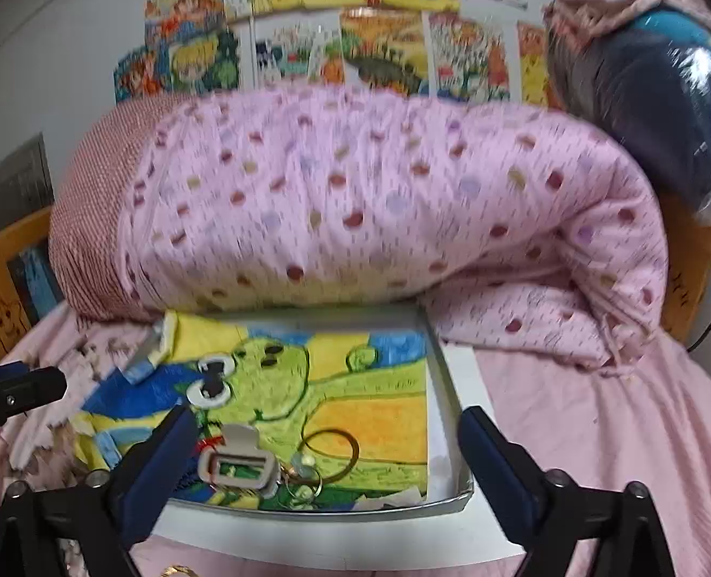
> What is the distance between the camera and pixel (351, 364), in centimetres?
35.1 cm
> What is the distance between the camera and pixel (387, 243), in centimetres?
29.1 cm
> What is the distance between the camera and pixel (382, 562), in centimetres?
17.0 cm
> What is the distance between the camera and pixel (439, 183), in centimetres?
27.6 cm
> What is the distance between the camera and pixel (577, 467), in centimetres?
20.7 cm
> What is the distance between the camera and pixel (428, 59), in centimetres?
83.4 cm
